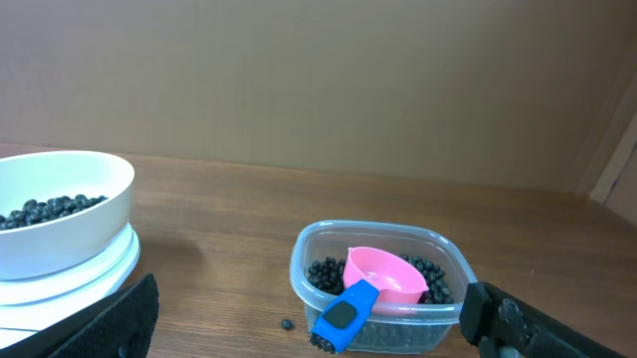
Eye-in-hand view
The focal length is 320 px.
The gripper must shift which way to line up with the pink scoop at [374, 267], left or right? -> Right, judging by the image.
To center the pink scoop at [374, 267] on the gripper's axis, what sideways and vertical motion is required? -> Shift 5.8 cm right and 14.3 cm down.
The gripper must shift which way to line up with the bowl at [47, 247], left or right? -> Left, judging by the image.
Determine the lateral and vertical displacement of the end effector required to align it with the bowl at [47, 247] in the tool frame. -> You'd move 21.8 cm left and 8.7 cm down.
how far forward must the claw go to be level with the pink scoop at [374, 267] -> About 18.5 cm along the axis.
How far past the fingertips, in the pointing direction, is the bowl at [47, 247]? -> It's 13.9 cm.
